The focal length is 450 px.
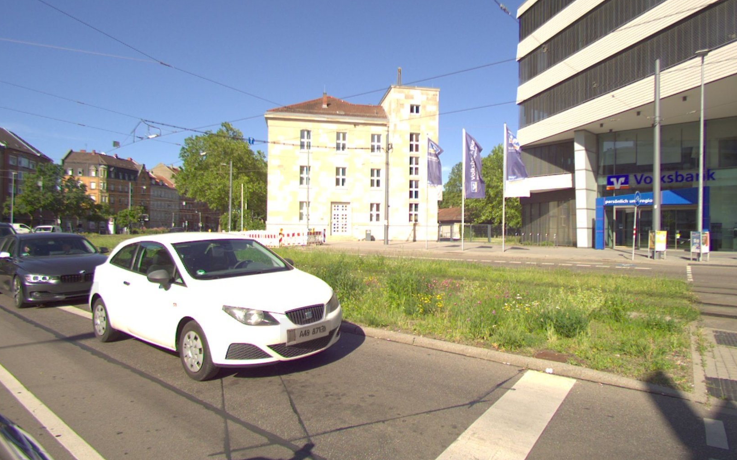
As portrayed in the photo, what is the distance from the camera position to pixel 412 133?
45.8 metres

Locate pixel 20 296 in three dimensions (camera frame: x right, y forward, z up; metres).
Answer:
(-6.43, 8.63, -1.19)

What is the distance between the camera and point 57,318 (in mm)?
7822

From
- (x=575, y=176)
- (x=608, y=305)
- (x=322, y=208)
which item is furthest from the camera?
(x=322, y=208)

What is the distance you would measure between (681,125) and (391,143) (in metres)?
24.7

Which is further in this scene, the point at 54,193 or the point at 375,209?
the point at 54,193

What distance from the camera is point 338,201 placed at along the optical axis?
4605cm

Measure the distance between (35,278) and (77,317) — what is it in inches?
68.4

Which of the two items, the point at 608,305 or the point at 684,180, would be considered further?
the point at 684,180

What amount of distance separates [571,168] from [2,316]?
3471 cm

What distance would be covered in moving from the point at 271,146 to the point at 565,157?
2720 cm

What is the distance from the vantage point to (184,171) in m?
68.1

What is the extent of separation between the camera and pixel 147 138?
2148 cm

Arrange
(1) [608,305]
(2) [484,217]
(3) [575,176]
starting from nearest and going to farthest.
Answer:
(1) [608,305], (3) [575,176], (2) [484,217]

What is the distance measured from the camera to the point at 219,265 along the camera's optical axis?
609 centimetres

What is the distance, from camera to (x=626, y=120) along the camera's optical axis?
1120 inches

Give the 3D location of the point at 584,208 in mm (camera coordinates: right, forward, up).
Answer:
(15324, 31408, 1515)

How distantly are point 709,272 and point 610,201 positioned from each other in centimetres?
1600

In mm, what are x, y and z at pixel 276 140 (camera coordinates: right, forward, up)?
(-9071, 45130, 8620)

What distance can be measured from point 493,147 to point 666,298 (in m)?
67.3

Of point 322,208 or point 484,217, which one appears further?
point 484,217

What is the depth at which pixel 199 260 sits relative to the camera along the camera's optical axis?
7.00m

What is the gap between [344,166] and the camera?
1818 inches
